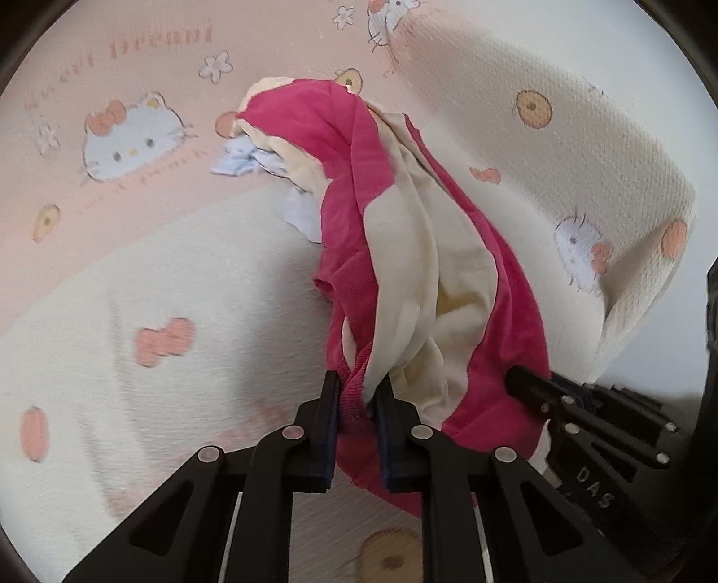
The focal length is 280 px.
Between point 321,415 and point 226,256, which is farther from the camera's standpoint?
point 226,256

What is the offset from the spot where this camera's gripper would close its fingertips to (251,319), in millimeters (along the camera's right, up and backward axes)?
(-74, 23, -56)

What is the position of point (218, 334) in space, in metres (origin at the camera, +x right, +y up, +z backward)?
(-0.096, -0.023, -0.176)

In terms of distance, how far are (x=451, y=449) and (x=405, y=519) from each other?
115mm

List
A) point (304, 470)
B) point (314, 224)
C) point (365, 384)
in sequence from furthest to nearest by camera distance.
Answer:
point (314, 224) > point (365, 384) > point (304, 470)

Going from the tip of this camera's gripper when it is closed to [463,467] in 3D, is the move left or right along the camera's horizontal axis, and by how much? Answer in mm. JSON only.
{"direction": "right", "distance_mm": 27}

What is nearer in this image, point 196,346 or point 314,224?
point 196,346

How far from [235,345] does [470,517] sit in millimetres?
171

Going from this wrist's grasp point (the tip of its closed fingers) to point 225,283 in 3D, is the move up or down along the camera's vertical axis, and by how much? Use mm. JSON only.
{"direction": "up", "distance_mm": 49}

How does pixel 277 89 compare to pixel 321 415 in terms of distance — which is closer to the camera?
pixel 321 415

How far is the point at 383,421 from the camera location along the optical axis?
0.079 metres

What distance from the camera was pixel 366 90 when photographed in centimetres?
32.6

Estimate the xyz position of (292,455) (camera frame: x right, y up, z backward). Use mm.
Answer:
(-17, -42, -66)

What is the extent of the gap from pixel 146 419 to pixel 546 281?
15.37 inches

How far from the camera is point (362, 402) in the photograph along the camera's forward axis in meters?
0.097

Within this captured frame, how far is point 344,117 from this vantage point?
0.725ft

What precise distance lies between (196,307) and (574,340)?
14.07 inches

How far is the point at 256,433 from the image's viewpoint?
0.483 ft

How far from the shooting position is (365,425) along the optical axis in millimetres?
99

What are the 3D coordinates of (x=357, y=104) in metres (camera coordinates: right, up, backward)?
(0.002, 0.189, -0.214)

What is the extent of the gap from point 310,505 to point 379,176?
197mm

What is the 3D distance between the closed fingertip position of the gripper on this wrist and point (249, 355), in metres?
0.082

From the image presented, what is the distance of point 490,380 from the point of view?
0.145 m

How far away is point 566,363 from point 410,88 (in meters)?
0.431

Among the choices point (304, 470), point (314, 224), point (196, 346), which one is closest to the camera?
point (304, 470)

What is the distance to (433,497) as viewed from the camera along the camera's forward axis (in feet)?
0.160

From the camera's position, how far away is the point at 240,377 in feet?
0.537
